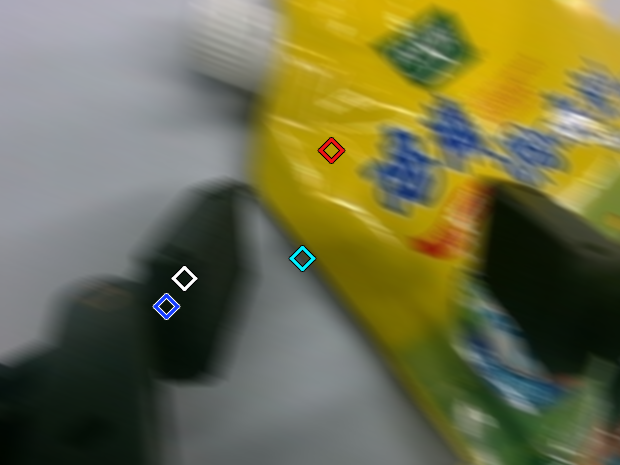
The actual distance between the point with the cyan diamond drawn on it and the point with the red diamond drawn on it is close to 0.03 m.
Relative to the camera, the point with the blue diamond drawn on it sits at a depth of 0.07 m.
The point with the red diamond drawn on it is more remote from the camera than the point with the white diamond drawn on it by 0.05 m.
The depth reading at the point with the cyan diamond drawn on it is 0.12 m.
